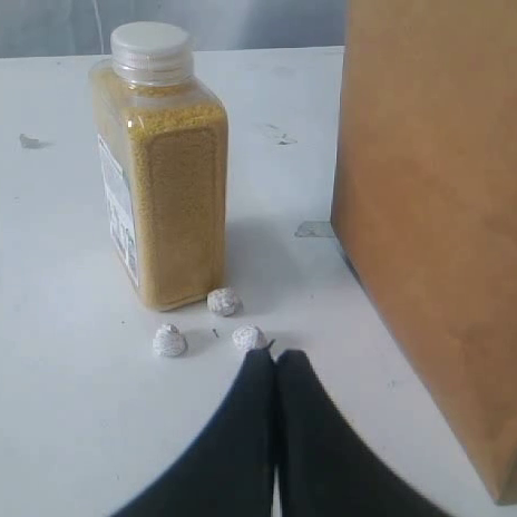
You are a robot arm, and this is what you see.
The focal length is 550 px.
Query: how long the bottle is (mm)? Roughly is fine. Number only.
Result: 160
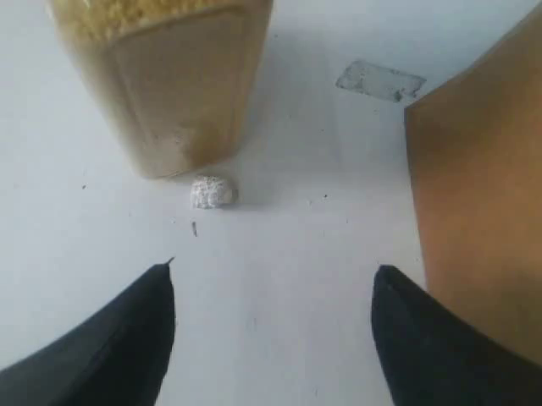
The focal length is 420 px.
Query: how long the small white crumb is (mm)? Roughly is fine. Number only.
Result: 23
